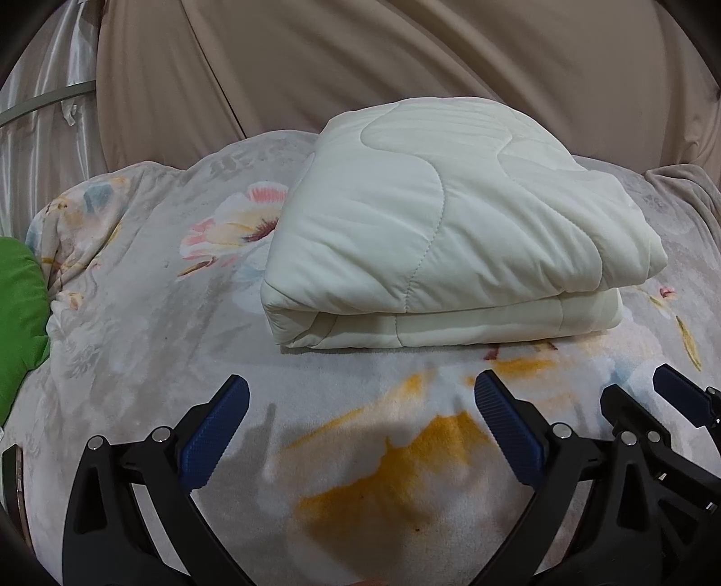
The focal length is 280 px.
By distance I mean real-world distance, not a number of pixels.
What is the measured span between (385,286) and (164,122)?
660 millimetres

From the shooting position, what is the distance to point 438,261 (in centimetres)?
11.6

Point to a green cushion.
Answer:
(20, 316)

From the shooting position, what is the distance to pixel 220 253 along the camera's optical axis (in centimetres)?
30.0

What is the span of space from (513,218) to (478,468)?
11.8cm

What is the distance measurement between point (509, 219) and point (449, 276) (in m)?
0.038

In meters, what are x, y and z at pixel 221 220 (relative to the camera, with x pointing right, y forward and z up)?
(-0.195, 0.348, 0.103)

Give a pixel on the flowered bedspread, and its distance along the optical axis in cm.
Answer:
(158, 316), 22.2 cm

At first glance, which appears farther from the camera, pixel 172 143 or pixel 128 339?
pixel 172 143

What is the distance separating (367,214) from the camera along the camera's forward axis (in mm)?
124

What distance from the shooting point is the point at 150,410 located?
0.140 meters

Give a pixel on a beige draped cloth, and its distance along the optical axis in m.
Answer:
[406, 68], 0.338 m

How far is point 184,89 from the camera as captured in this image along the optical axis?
0.370m

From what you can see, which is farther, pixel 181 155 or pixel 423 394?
pixel 181 155

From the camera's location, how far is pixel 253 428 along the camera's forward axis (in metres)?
0.137

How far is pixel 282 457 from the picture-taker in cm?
12.3

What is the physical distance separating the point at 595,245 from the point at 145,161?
78.8 cm

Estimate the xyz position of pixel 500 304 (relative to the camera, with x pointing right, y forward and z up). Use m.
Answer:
(0.070, 0.126, -0.005)

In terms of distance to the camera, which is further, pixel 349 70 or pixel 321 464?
pixel 349 70

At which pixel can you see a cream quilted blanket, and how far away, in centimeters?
(451, 235), 11.3 centimeters

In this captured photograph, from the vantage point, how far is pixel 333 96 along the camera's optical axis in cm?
40.1
